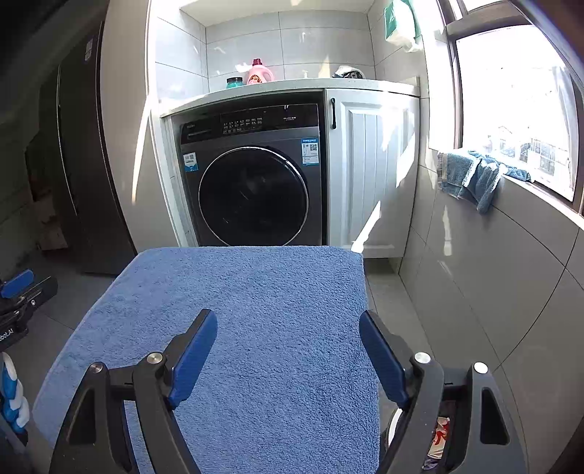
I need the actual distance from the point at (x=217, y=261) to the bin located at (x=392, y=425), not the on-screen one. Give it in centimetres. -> about 53.4 centimetres
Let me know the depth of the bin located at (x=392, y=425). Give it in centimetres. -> about 32.0 centimetres
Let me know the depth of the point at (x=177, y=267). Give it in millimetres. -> about 497 millimetres
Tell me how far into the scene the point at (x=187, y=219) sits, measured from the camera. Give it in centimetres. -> about 103.1 centimetres
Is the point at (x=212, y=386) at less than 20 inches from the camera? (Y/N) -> Y
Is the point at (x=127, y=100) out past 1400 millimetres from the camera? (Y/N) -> N
